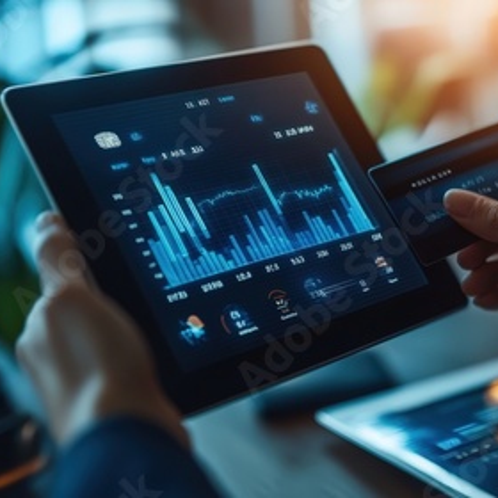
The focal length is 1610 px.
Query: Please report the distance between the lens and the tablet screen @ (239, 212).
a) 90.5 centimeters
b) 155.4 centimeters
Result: a) 90.5 centimeters
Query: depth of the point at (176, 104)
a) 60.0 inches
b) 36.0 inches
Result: b) 36.0 inches
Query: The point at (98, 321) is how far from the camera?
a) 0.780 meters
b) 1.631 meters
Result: a) 0.780 meters
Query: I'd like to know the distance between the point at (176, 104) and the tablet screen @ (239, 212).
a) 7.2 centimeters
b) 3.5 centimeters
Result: a) 7.2 centimeters
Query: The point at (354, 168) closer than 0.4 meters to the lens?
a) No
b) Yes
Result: a) No
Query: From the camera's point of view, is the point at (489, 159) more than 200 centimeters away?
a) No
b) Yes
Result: a) No
